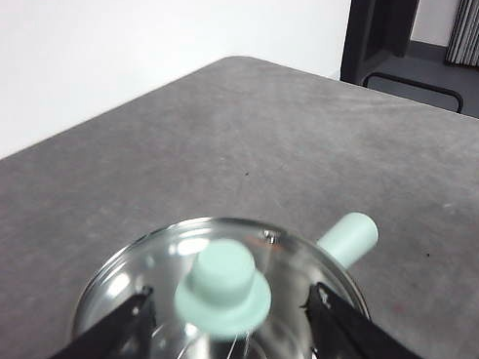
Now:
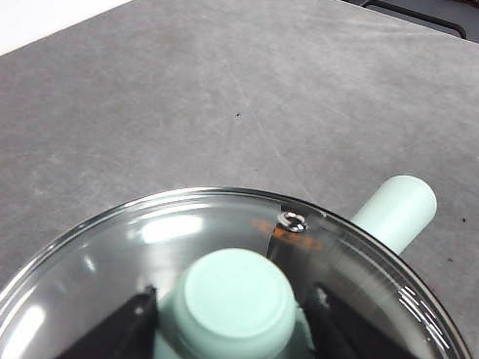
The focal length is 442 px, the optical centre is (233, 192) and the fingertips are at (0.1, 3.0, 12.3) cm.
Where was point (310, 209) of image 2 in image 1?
[279, 229]
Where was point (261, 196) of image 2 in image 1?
[249, 222]
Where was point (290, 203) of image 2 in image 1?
[268, 226]
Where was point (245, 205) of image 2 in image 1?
[238, 229]
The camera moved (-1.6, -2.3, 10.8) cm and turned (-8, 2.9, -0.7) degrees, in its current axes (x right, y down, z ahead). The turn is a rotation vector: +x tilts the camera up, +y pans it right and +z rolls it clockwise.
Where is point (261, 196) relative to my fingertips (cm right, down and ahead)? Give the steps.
Match in image 1: (249, 222)
Lens distortion: small
Without the rotation = (249, 222) rotated by (8, -2.9, 0.7) degrees = (227, 160)
Parallax in y = 160 - 196 = -36 px
Pixels from centre = 160 - 192 = -32 px
Depth = (focal length * move down - pixels from centre * move ahead) / parallax = (442 * (-2.3) - (-32) * 10.8) / (-36) = (-1016.6 - (-345.6)) / (-36) = -671 / (-36) = 18.6 cm
Right of the camera = (x - centre x) * depth / focal length = (261 - 233) * 18.6 / 442 = 1.2 cm
Down from the camera = (y - centre y) * depth / focal length = (196 - 192) * 18.6 / 442 = 0.2 cm
Offset = (right, down, depth) - fingertips = (1.2, 0.2, 18.6) - (0.1, 3.0, 12.3) = (1.1, -2.8, 6.3) cm
Between the fingers? no
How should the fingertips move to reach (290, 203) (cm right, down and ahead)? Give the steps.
Match in image 1: (268, 226)
Lens distortion: small
Without the rotation = (268, 226) rotated by (8, -2.9, 0.7) degrees = (245, 164)
Parallax in x = 245 - 290 = -45 px
Pixels from centre = 245 - 233 = 12 px
Depth = (focal length * move right - pixels from centre * move ahead) / parallax = (442 * (-1.6) - 12 * 10.8) / (-45) = (-707.2 - 129.6) / (-45) = -836.8 / (-45) = 18.6 cm
Right of the camera = (x - centre x) * depth / focal length = (290 - 233) * 18.6 / 442 = 2.4 cm
Down from the camera = (y - centre y) * depth / focal length = (203 - 192) * 18.6 / 442 = 0.5 cm
Offset = (right, down, depth) - fingertips = (2.4, 0.5, 18.6) - (0.1, 3.0, 12.3) = (2.3, -2.5, 6.3) cm
Between the fingers? no
